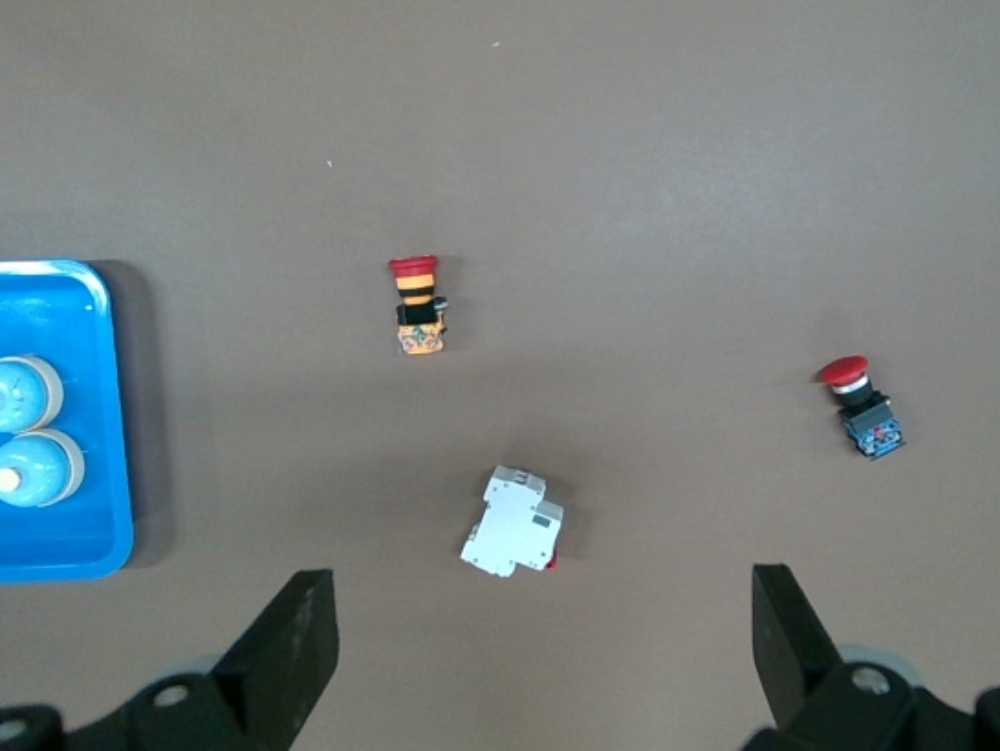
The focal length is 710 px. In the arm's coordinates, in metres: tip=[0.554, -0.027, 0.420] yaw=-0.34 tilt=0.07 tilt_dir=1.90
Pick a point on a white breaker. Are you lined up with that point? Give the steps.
White breaker: at (511, 526)
Going straight down, the gripper lands at: (593, 360)
Error right in the picture ≈ -0.065 m
Error up in the picture ≈ -0.128 m
Picture right, in the arm's axes = (cos(yaw), sin(yaw)) = (cos(-0.34), sin(-0.34)) = (0.943, -0.333)
Picture up, in the arm's axes = (-sin(yaw), cos(yaw)) = (0.333, 0.943)
Move = error right × picture right + error up × picture up = -0.065 × (0.943, -0.333) + (-0.128) × (0.333, 0.943) = (-0.104, -0.099) m
New position = tip + move = (0.554, -0.027) + (-0.104, -0.099) = (0.450, -0.126) m
Length of the move = √((-0.104)² + (-0.099)²) = 0.144 m
Lined up (within 0.02 m)? 0.144 ≥ 0.02, so no
